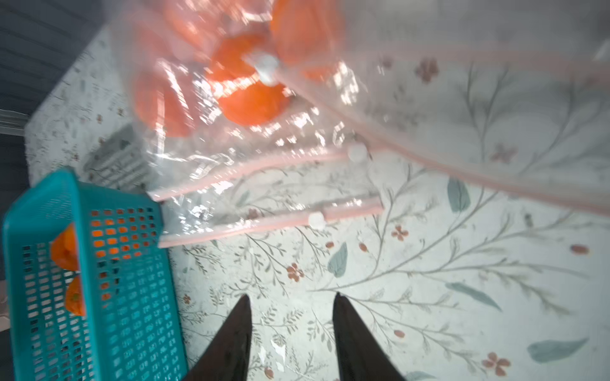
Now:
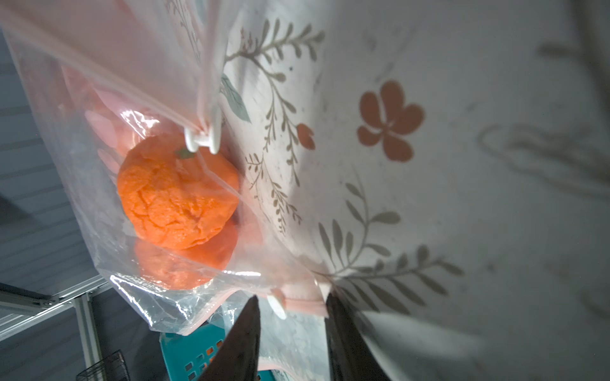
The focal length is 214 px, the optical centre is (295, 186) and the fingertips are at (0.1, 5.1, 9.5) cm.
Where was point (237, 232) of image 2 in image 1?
[287, 105]
